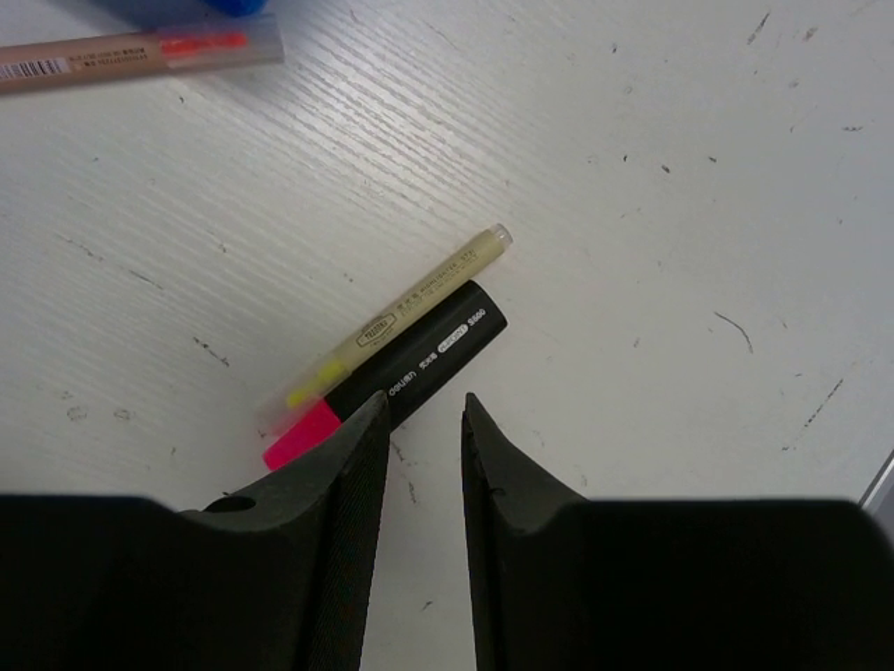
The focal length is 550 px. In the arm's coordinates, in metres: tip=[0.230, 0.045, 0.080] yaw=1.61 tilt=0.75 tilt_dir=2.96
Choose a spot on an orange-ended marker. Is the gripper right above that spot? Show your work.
Orange-ended marker: pixel (228, 42)
Spot straight below the gripper: (400, 364)
Error right in the image ≈ -0.057 m
Error up in the image ≈ 0.111 m
Image right, in the arm's axes = (cos(yaw), sin(yaw)) = (cos(1.61), sin(1.61)) = (-0.039, 0.999)
Image up, in the arm's axes = (-sin(yaw), cos(yaw)) = (-0.999, -0.039)
Move = error right × image right + error up × image up = -0.057 × (-0.039, 0.999) + 0.111 × (-0.999, -0.039) = (-0.109, -0.061) m
Target = tip + move = (0.230, 0.045) + (-0.109, -0.061) = (0.121, -0.016) m
Length of the move = √((-0.109)² + (-0.061)²) = 0.125 m
Lined up (within 0.02 m)? 0.125 ≥ 0.02, so no
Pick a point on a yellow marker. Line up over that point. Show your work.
Yellow marker: pixel (284, 408)
Spot straight below the gripper: (400, 364)
Error right in the image ≈ -0.045 m
Error up in the image ≈ -0.019 m
Image right, in the arm's axes = (cos(yaw), sin(yaw)) = (cos(1.61), sin(1.61)) = (-0.039, 0.999)
Image up, in the arm's axes = (-sin(yaw), cos(yaw)) = (-0.999, -0.039)
Move = error right × image right + error up × image up = -0.045 × (-0.039, 0.999) + (-0.019) × (-0.999, -0.039) = (0.021, -0.044) m
Target = tip + move = (0.230, 0.045) + (0.021, -0.044) = (0.251, 0.001) m
Length of the move = √(0.021² + (-0.044)²) = 0.049 m
Already lined up (within 0.02 m)? 0.049 ≥ 0.02, so no
